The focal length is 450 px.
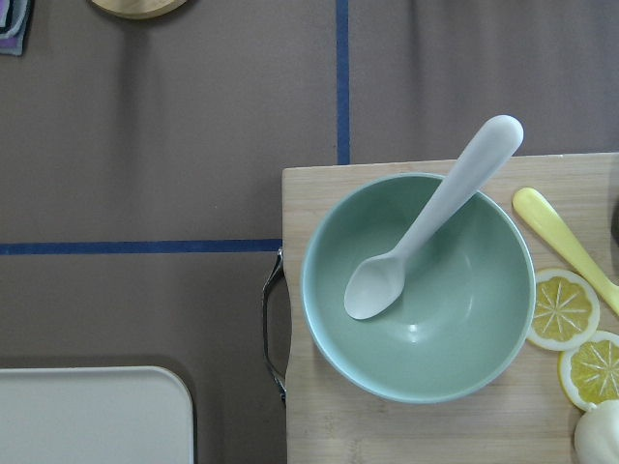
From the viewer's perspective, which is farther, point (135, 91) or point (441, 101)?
point (135, 91)

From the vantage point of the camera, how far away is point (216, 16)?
382mm

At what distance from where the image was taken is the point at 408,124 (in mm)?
358

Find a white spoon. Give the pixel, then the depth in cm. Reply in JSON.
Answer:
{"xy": [426, 221], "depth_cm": 26.9}

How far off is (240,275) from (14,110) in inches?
9.85

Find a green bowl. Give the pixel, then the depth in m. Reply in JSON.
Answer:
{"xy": [463, 318], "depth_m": 0.294}

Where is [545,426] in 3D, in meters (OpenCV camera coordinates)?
(0.166, 0.139, 0.317)

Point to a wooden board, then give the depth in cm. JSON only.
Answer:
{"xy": [319, 425], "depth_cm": 32.9}

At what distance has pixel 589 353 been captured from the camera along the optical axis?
0.318 metres

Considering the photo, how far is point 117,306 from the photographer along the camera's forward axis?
368 millimetres

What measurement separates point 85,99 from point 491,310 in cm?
36.5

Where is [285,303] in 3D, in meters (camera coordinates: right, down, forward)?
(-0.020, 0.057, 0.354)

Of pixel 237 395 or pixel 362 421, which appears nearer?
pixel 362 421

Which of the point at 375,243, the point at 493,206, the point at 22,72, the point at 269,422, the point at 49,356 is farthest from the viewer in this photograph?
the point at 22,72

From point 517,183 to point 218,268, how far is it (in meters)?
0.241

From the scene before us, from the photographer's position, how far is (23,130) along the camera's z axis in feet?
1.278

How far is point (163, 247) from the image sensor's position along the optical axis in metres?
0.369

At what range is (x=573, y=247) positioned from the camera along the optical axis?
0.325 metres

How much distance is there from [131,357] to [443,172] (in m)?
0.288

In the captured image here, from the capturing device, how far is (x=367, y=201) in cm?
28.4
